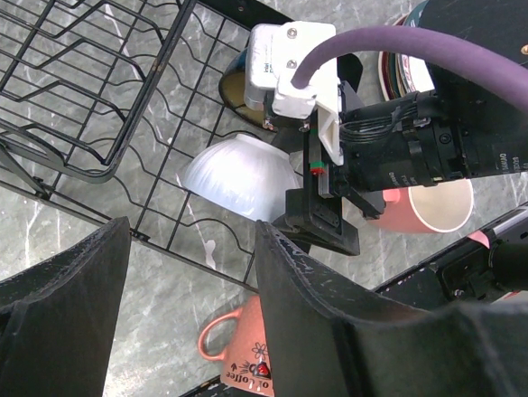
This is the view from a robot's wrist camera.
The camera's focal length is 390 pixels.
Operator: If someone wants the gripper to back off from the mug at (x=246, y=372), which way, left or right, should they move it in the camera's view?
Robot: Left.
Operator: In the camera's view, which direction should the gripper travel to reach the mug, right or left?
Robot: Right.
